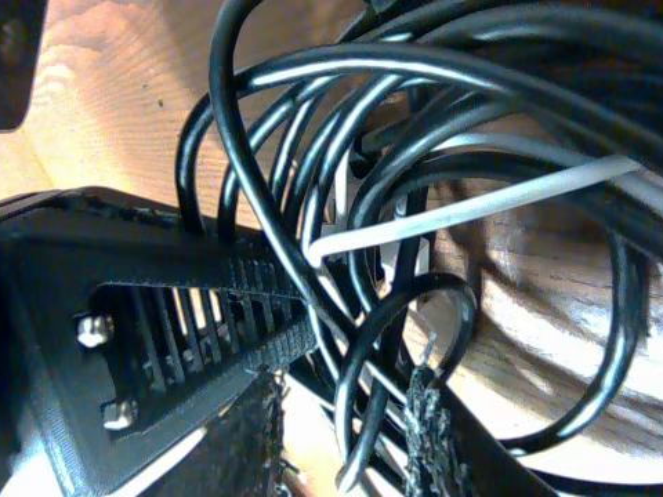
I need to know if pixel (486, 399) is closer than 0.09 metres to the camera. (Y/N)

N

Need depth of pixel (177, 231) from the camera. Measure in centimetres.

10.8 centimetres from the camera.

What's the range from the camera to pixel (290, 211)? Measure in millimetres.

It's roughly 105 millimetres from the lens.

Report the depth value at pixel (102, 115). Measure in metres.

Around 0.306 metres.

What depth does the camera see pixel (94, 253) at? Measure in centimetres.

Maybe 8.9 centimetres.

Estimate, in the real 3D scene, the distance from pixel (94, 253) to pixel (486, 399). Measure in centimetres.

10.8 centimetres

